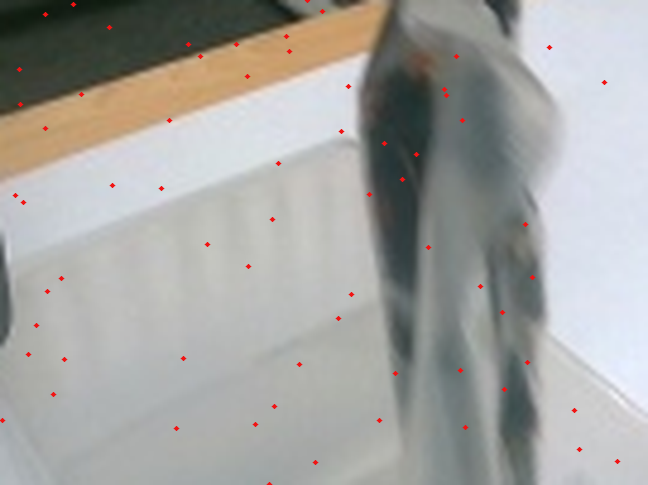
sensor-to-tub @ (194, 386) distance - 11.8 inches
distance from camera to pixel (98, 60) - 69.7 inches
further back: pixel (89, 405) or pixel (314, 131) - pixel (314, 131)
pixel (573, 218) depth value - 16.4 inches
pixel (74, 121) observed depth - 19.5 inches
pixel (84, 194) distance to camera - 17.1 inches
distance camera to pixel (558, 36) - 21.0 inches
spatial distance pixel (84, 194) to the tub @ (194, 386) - 6.3 inches
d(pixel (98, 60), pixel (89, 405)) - 61.5 inches
